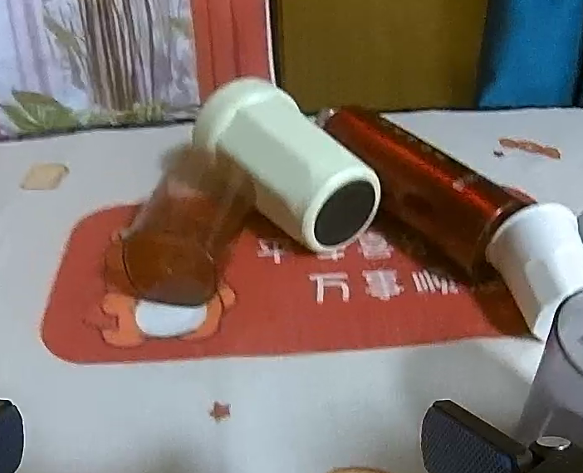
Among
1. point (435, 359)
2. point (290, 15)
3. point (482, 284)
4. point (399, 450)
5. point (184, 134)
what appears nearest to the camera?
point (399, 450)

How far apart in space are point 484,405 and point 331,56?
546mm

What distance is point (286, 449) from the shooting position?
0.305 metres

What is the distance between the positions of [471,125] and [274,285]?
1.017 ft

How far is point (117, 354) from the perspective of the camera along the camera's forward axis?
0.358 m

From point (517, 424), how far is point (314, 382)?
0.116m

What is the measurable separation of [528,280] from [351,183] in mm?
131

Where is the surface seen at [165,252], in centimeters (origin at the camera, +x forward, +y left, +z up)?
(36.8, 7.5, -1.0)

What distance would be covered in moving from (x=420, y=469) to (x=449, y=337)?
0.327ft

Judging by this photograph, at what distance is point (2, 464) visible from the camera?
0.114 metres

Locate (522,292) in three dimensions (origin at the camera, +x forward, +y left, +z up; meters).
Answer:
(0.361, -0.142, -0.033)

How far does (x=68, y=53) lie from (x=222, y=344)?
53.9 centimetres

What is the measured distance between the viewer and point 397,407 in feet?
1.074

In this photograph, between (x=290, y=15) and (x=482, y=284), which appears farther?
(x=290, y=15)

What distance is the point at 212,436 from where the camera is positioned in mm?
312

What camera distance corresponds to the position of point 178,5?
741 millimetres

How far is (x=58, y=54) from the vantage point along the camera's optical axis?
2.417ft

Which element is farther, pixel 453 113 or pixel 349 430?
pixel 453 113

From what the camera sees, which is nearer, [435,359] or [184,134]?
[435,359]

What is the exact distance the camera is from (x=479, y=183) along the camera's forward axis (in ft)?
1.320

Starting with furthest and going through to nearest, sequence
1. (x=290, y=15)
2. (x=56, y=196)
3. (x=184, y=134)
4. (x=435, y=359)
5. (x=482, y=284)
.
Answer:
(x=290, y=15) → (x=184, y=134) → (x=56, y=196) → (x=482, y=284) → (x=435, y=359)

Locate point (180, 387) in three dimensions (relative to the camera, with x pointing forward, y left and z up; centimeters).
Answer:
(33.8, 6.1, -8.5)

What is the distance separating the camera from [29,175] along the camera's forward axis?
1.777ft
